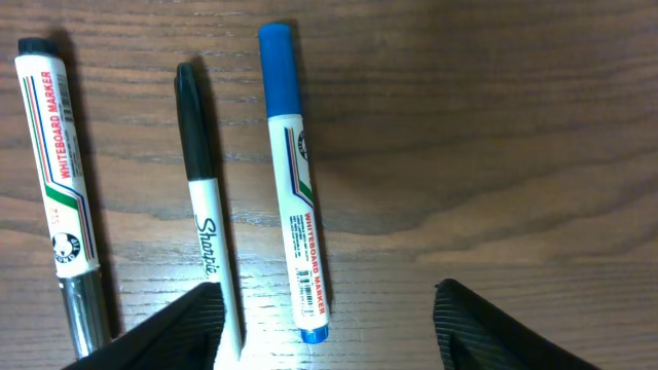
Which side of the black-capped whiteboard marker at 62,176, left or right, should a spoon go if it must sit between the black-capped whiteboard marker at 62,176 and the blue whiteboard marker at 293,176 in the picture?
right
If a flashlight at the black-capped whiteboard marker at 62,176 were aimed straight at the blue whiteboard marker at 293,176, which way across the photo would its beam point, left or right?
right
If the camera pans left, will the black Sharpie at 204,195 drift toward the middle of the frame?
yes
In photo terms, if a rope tied to the black Sharpie at 204,195 is pulled leftwards, does the black Sharpie at 204,195 move away from the centre or toward the centre?
away from the centre
